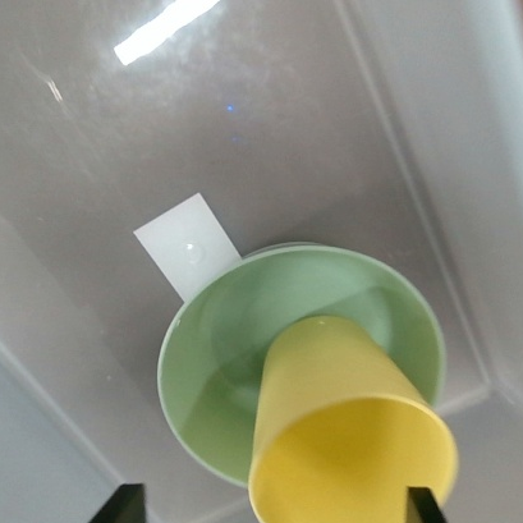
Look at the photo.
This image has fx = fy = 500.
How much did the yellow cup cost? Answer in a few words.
Can't tell from the photo.
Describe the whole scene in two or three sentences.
A yellow cup leans inside a pale green bowl, with its open end tilted toward the camera. Beside the bowl, and partly covered by it, is a flat white rectangular piece on a smooth grey surface with raised sides. Light reflects off the surface, and two dark gripper tips show at the bottom edge.
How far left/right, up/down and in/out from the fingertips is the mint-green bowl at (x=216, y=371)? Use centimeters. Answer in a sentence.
To touch the mint-green bowl at (x=216, y=371), the robot must shift its gripper 3.6 cm to the left, 2.5 cm up and 8.9 cm forward.
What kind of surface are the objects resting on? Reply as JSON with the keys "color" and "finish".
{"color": "grey", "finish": "smooth and slightly shiny"}
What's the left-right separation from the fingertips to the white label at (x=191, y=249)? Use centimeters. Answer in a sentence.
Seen from the wrist camera, the white label at (x=191, y=249) is offset from the fingertips by 4.4 cm to the left.
